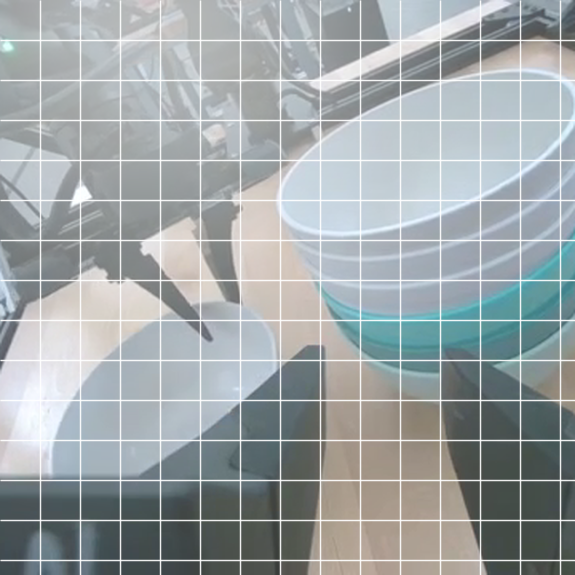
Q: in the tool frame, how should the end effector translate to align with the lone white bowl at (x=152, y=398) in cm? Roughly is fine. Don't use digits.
left fourteen centimetres, then down fourteen centimetres
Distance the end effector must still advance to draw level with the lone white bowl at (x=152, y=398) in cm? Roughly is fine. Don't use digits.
twenty-one centimetres
